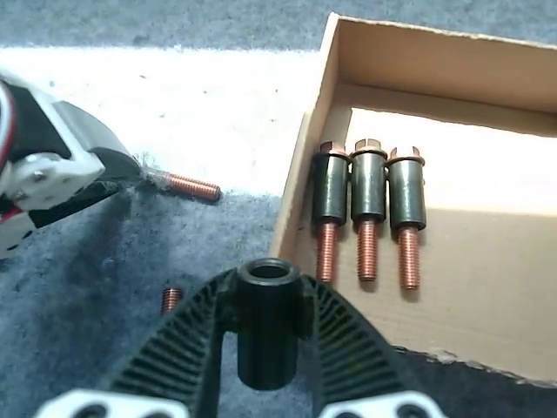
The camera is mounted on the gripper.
From where the picture was taken, point (68, 60) is about 26.1 cm away.
The depth at point (403, 60) is 21.8 cm.
From where the picture was taken, point (161, 69) is about 25.6 cm away.
